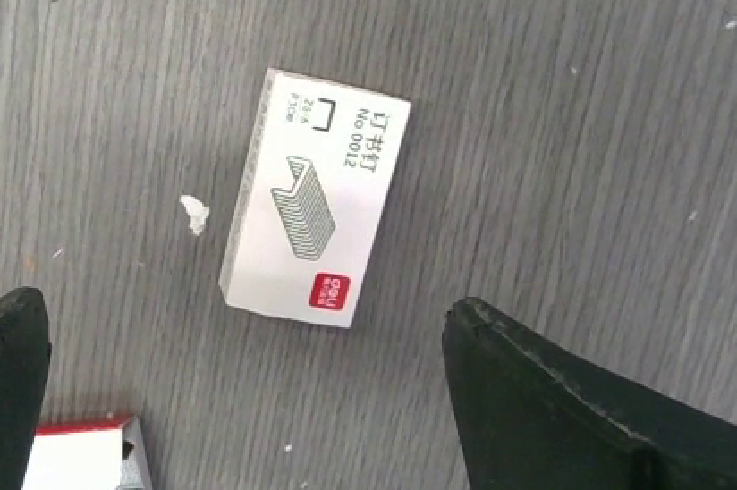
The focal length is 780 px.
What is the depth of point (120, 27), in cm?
18.5
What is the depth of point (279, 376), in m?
0.202
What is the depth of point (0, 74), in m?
0.190
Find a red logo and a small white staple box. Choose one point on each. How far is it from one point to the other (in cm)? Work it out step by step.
Red logo: pixel (328, 290), depth ≈ 17.8 cm
Small white staple box: pixel (328, 131), depth ≈ 16.8 cm
Difference across the image ≈ 3.5 cm
Depth difference = 17.8 − 16.8 = 1.0 cm
Straight-line distance = √(difference across the image² + depth difference²) = √(3.5² + 1.0²) = 3.6 cm
